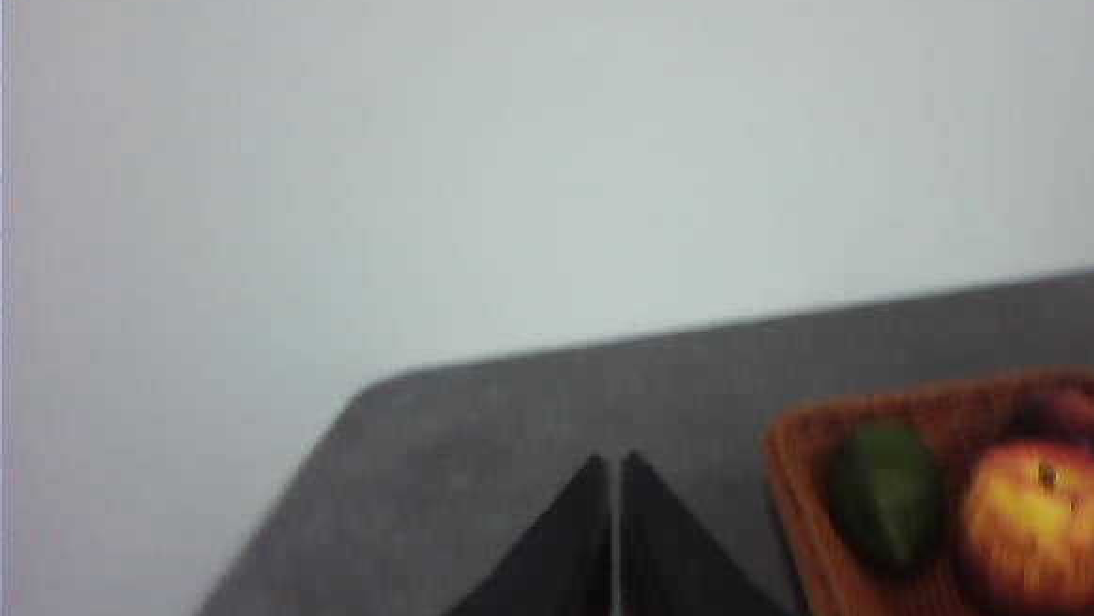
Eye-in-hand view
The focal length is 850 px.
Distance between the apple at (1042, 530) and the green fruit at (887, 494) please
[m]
Approximately 0.072 m
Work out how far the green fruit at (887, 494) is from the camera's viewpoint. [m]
Approximately 0.400 m
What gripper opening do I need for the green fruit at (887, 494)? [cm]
Approximately 5.4 cm
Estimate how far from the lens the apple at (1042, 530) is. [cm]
Approximately 34.2 cm
